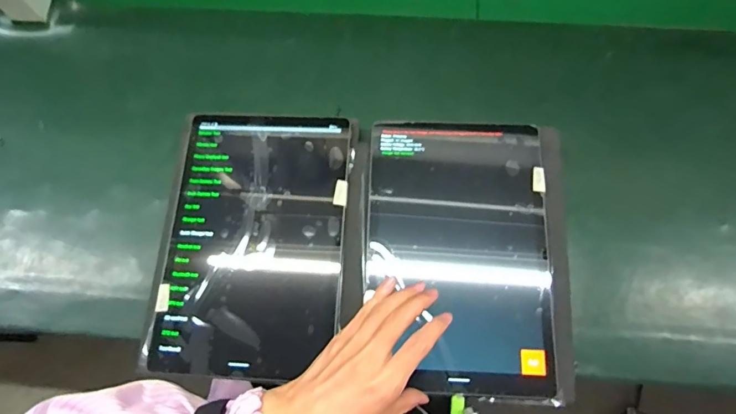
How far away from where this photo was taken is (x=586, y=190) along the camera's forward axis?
1.474 ft

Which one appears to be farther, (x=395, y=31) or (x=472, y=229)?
(x=395, y=31)

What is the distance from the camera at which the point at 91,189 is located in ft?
1.60

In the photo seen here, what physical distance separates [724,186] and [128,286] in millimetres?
622

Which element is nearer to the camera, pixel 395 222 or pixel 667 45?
pixel 395 222

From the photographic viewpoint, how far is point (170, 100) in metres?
0.50

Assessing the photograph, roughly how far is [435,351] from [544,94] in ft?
0.99

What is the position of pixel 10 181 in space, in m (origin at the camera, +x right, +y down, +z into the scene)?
(-0.396, -0.029, 0.491)

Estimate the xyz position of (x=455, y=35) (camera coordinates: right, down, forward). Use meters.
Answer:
(0.102, -0.201, 0.519)

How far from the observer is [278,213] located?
0.43 metres

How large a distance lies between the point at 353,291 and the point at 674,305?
311 millimetres

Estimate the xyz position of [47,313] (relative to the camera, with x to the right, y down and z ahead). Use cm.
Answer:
(-31.9, 10.6, 44.1)

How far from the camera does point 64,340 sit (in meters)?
1.16

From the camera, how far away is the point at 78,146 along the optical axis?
50.1cm

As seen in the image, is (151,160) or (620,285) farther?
(151,160)

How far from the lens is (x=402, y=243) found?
416 mm

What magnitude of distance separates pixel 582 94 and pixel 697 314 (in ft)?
0.81

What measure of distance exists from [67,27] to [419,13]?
1.402ft

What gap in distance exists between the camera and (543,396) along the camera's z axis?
0.38m

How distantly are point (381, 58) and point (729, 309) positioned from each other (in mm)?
437

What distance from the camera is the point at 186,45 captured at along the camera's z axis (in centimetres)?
51.4
